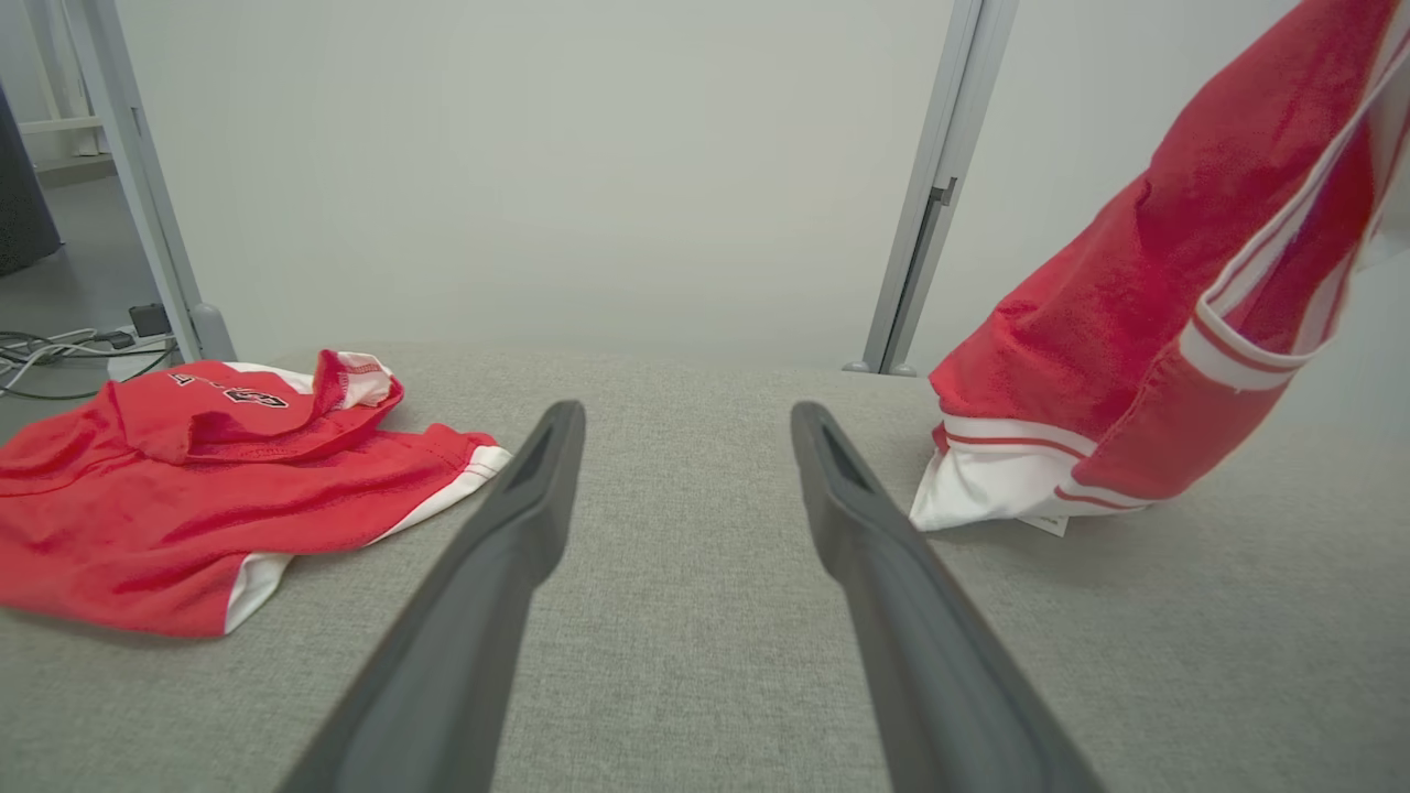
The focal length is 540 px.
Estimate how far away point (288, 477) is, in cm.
26.3
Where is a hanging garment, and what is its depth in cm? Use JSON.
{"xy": [1147, 318], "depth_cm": 22.6}
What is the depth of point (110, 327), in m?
1.247
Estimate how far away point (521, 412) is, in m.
0.372
